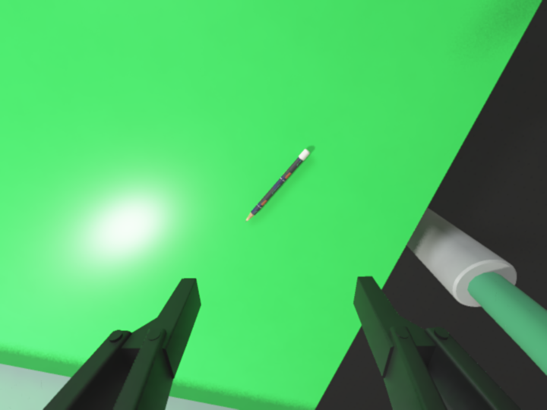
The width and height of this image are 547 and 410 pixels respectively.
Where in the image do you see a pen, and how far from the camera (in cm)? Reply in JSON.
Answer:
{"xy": [279, 183], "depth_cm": 31.5}

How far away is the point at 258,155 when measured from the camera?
310 millimetres

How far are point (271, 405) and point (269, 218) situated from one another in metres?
0.465

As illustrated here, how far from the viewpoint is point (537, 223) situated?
48.63 inches

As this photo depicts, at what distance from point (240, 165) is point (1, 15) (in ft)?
1.016

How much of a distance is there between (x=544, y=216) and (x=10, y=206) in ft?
6.609

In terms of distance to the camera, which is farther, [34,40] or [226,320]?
[226,320]

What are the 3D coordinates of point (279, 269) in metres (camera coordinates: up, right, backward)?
(-0.106, 0.009, -0.380)

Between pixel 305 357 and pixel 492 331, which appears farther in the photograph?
pixel 492 331

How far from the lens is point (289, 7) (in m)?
0.249

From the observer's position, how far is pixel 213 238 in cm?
36.2

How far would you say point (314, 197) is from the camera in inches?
12.97

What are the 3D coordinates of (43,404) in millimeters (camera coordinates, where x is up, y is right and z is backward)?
(-395, -455, -461)

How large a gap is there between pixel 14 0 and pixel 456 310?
2.096 meters

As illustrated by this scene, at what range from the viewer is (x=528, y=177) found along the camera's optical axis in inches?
45.06

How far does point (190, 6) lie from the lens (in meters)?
0.252

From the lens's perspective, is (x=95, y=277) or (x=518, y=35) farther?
(x=95, y=277)

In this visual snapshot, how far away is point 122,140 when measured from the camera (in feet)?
1.014
